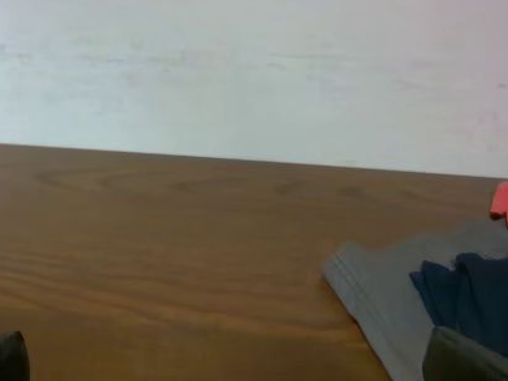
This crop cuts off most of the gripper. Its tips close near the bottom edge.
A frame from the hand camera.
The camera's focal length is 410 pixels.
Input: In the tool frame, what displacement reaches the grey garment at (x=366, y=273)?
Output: Right: 13.3 cm, down: 13.6 cm, forward: 25.2 cm
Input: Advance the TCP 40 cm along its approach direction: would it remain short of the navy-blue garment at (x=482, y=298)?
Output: No
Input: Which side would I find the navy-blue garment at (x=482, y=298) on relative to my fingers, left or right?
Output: Right
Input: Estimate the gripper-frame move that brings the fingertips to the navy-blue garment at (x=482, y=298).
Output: Right: 22.0 cm, down: 13.5 cm, forward: 21.1 cm
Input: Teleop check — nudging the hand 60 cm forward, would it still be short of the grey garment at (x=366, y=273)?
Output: No
